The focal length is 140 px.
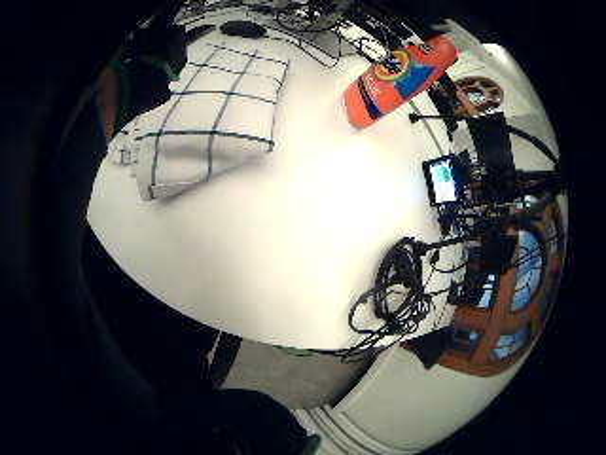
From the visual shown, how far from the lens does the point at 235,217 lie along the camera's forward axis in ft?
0.44

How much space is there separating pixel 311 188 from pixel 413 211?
0.860 ft

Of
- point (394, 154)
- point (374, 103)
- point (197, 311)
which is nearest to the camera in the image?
point (197, 311)

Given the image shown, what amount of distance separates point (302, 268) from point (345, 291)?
0.08m

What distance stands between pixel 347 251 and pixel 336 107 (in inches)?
9.39

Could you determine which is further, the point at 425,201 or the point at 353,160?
the point at 425,201

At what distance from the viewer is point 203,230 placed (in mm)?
121

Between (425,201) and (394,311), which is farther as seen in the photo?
(425,201)

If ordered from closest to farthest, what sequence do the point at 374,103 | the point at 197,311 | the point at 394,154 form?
the point at 197,311 < the point at 374,103 < the point at 394,154

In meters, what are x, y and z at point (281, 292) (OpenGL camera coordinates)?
(-0.030, -0.083, -0.149)

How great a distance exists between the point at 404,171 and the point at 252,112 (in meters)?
0.32

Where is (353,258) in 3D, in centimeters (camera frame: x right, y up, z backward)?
(6.4, -5.6, -19.3)

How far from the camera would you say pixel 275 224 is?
0.15 meters

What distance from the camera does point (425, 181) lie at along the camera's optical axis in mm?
329

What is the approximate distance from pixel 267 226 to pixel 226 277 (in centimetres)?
6.9

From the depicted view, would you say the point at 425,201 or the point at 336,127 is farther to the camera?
the point at 425,201

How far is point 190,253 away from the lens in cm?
11.3

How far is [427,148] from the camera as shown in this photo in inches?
14.79

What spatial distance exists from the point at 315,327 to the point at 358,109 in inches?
12.86

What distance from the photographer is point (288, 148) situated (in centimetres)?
16.5

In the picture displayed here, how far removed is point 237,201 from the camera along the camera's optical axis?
137mm

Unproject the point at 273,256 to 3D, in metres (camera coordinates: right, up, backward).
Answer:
(-0.037, -0.041, -0.149)

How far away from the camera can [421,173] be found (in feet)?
1.05
